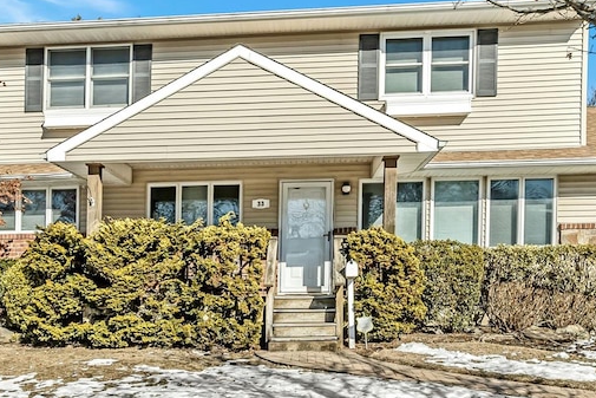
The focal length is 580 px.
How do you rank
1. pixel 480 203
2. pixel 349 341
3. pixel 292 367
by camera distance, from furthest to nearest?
pixel 480 203 → pixel 349 341 → pixel 292 367

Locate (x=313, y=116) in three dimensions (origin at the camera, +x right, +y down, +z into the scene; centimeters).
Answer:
(23, -133, 939)

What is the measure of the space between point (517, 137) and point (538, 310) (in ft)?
12.6

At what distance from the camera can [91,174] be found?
9660mm

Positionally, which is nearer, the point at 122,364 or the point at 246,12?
the point at 122,364

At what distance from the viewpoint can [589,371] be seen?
7.38 meters

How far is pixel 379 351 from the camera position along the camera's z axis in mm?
8214

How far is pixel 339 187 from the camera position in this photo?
11.6 meters

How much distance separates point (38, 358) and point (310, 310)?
4119mm

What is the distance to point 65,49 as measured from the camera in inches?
488

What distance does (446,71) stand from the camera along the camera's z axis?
12099 millimetres

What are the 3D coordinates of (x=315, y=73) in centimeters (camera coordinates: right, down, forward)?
(35, -263, 1227)

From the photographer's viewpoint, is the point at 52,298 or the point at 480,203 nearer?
the point at 52,298

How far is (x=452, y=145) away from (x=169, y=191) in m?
5.83

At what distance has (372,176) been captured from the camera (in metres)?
11.4

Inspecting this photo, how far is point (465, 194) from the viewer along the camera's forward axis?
38.1 ft

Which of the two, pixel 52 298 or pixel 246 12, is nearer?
pixel 52 298

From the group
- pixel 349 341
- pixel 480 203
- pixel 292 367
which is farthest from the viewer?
pixel 480 203

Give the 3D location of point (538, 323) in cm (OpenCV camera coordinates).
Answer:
(389, 202, 979)

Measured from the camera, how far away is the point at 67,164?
9583 millimetres

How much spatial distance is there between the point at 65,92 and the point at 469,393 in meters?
10.3

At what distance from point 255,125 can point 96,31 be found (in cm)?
485

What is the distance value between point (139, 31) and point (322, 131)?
525cm
